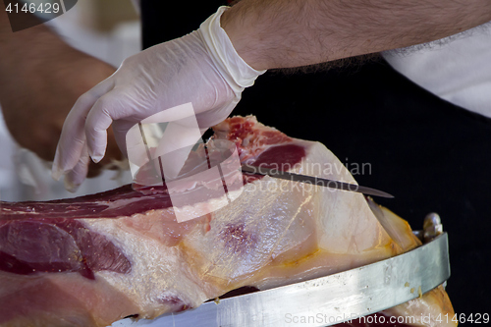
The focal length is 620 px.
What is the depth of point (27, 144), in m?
0.713
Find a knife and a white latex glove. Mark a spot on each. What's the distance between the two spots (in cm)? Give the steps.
Knife: at (315, 180), depth ≈ 53.8 cm
White latex glove: at (154, 93), depth ≈ 54.8 cm
Offset across the image ≈ 15.9 cm
Depth offset = 54.8 − 53.8 = 1.0 cm
Straight-line distance = √(offset across the image² + depth offset²) = √(15.9² + 1.0²) = 15.9 cm
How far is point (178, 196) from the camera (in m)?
0.510
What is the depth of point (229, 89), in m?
0.581
